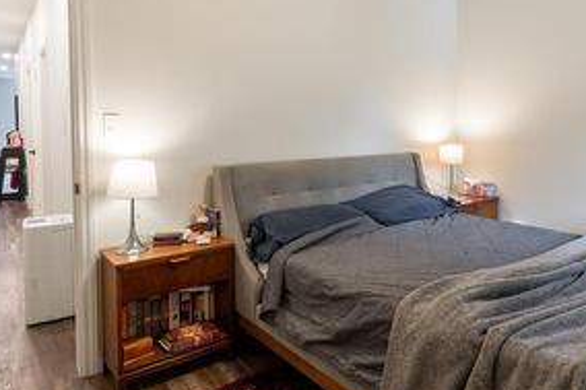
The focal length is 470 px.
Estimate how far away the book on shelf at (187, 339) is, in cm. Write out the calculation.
Endpoints: (158, 345), (221, 329)
Actual size ≈ 34.3 cm
Size in pixels = √((221 − 158)² + (345 − 329)²) = 65 px
Depth = focal length × actual size ÷ size in pixels = 470 × 34.3 ÷ 65 = 248.0 cm
